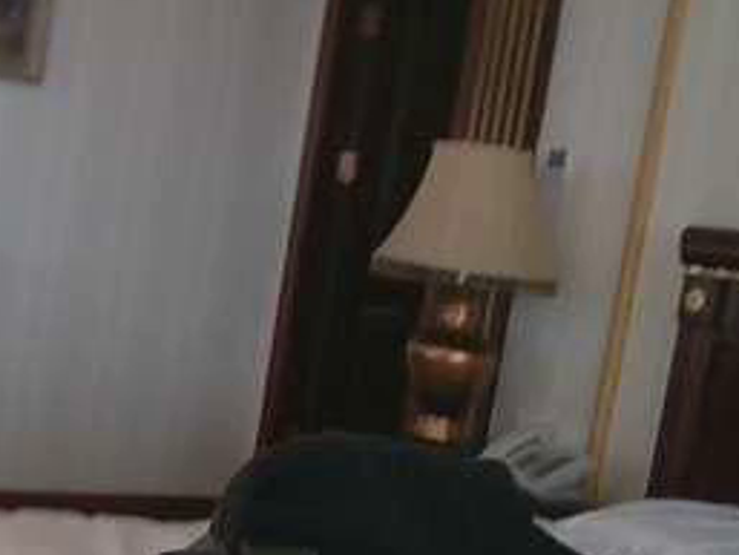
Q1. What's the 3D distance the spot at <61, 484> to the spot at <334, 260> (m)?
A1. 1.16 m

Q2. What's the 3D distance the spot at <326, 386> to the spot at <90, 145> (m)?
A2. 1.12 m

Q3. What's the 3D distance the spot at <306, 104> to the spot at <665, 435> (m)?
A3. 1.91 m

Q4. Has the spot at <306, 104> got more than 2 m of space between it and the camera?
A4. yes

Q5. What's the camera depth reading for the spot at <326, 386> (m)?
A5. 3.84 m

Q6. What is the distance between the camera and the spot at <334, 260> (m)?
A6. 3.80 m

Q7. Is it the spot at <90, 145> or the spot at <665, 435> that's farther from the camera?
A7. the spot at <90, 145>

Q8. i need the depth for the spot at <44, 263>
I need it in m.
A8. 3.45 m

